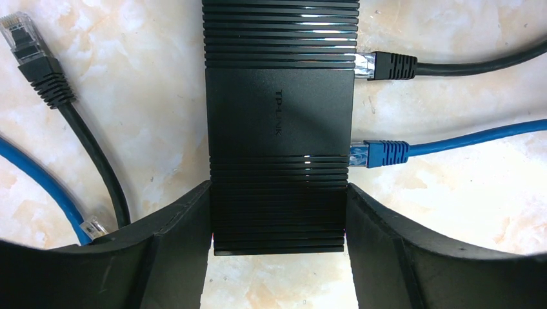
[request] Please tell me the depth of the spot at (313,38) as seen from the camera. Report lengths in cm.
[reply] approx. 12.1 centimetres
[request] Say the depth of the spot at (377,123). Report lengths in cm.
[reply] approx. 15.5 centimetres
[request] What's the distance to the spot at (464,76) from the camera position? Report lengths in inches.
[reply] approx. 5.9 inches
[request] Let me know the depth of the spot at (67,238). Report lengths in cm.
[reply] approx. 15.7 centimetres
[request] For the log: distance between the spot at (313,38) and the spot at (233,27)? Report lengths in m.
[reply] approx. 0.035 metres
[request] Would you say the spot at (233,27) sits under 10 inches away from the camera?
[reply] yes
